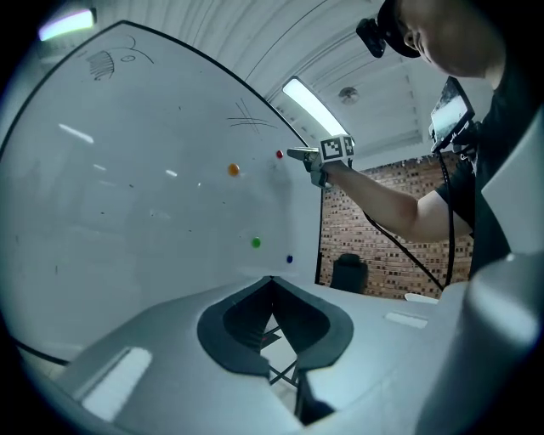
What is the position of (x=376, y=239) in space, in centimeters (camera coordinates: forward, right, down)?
(153.8, 150.2, 33.3)

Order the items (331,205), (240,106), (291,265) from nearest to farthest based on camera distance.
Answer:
(240,106) → (291,265) → (331,205)

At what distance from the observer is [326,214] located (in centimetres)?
229.9

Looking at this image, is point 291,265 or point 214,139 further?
point 291,265

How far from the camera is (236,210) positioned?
32.6 cm

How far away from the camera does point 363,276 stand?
145.5cm

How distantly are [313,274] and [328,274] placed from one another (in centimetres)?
167.9

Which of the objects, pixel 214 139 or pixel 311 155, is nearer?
pixel 214 139

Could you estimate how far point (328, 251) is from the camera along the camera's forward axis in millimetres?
2101

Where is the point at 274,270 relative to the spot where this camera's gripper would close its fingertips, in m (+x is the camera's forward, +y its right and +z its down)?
(0.309, -0.002, 0.133)

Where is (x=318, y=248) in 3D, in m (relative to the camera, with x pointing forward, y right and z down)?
(0.691, 0.259, 0.184)

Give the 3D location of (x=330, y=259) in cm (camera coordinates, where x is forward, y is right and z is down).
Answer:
(203.8, 99.1, 74.9)

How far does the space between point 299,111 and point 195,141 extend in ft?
6.217

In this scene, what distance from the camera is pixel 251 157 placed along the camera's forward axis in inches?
14.36

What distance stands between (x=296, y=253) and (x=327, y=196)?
84.32 inches

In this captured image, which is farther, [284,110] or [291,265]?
[284,110]

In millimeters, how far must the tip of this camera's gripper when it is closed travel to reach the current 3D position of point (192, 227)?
222

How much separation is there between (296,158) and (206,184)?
0.905ft

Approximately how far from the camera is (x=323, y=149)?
0.988 ft

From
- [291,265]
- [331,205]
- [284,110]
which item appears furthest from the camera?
[331,205]

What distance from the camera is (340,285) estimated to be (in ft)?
5.284

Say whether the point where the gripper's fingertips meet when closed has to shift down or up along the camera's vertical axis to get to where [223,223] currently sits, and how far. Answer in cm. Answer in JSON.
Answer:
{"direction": "up", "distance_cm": 3.5}

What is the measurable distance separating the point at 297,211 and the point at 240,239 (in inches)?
11.72

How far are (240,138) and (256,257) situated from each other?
1.149ft

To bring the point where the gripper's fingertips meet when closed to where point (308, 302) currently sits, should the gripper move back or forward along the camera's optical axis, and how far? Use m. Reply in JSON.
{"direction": "back", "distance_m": 0.047}

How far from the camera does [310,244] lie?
0.623 metres

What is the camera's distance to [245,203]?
0.346m
